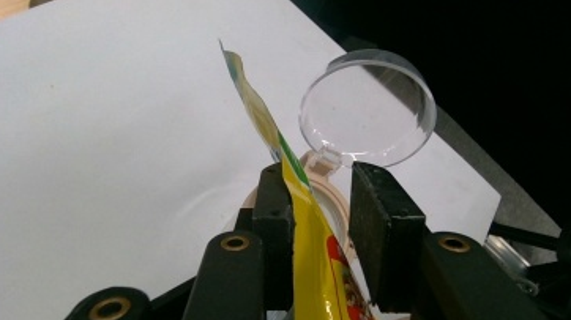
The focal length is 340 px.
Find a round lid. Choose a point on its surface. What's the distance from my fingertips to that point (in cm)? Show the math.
Where the fingertips would meet: at (319, 205), depth ~ 11.2 cm
Round lid: at (368, 111), depth ~ 21.2 cm
Ahead = object depth - fingertip depth = 21.2 - 11.2 = 10.0 cm
Right of the fingertips ~ 4.0 cm
Down from the fingertips ~ -5.3 cm
Distance = sqrt(ahead**2 + right**2 + down**2) = sqrt(10.0**2 + 4.0**2 + (-5.3)**2) = 12.0 cm
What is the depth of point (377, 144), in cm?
22.4
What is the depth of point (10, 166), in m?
0.254
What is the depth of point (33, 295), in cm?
23.0
